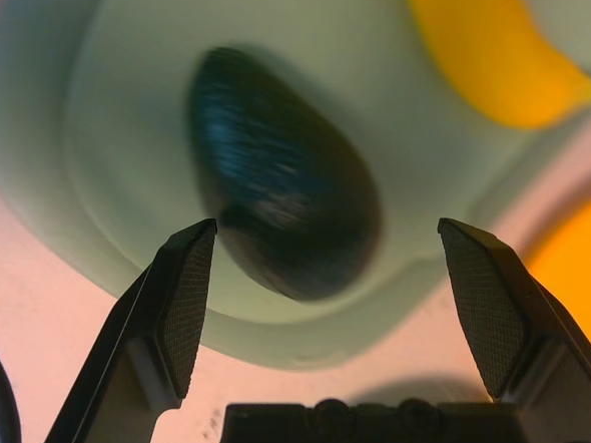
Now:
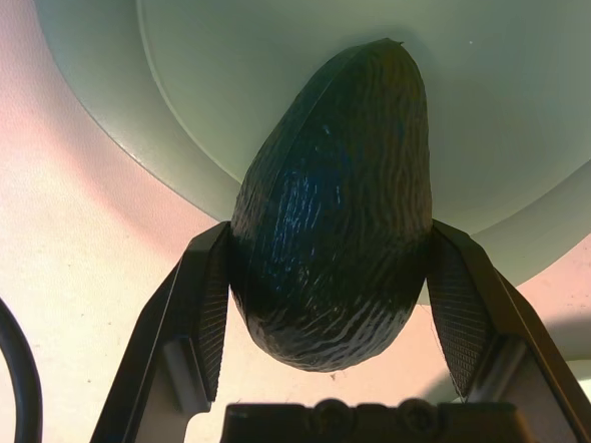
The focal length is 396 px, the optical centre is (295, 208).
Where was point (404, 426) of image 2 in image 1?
on the gripper
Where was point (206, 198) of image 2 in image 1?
[106, 273]
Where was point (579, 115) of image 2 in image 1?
[401, 231]
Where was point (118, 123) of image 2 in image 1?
[30, 203]
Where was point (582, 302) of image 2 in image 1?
[407, 368]
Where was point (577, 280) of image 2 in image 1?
[404, 350]
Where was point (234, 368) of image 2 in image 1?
hidden
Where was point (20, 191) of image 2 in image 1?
out of view
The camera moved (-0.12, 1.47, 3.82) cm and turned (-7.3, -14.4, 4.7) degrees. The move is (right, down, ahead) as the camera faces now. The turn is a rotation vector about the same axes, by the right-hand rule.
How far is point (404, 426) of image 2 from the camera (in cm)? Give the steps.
In image 1: it moves with the camera, so can't triangulate
Depth by eye ≈ 6.0 cm
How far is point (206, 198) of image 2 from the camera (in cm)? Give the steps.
In image 1: (106, 273)
Lens distortion: small
Corrected for the turn = (106, 273) rotated by (7.3, 14.4, -4.7) degrees = (222, 229)
Shift in y = 229 − 198 = 31 px
Pixels from centre = 229 − 208 = 21 px
Depth = (focal length × move down − pixels from centre × move ahead) / shift = (396 × 1.47 − 21 × 3.82) / 31 = (582.12 − 80.22) / 31 = 501.9 / 31 = 16.2 cm
